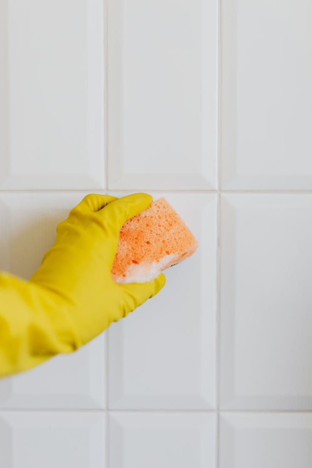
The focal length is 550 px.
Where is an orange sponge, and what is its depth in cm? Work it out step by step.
Pixel: (152, 243)
Opposite edges: (115, 279), (180, 217)
Size in pixels = √((180 - 115)² + (279 - 217)²) = 90 px
Real size ≈ 8.0 cm
Distance from the camera = focal length × real size / size in pixels = 550 × 8.0 / 90 = 48.9 cm
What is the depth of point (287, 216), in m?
0.523
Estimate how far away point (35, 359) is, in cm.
40.5
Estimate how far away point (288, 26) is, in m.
0.512
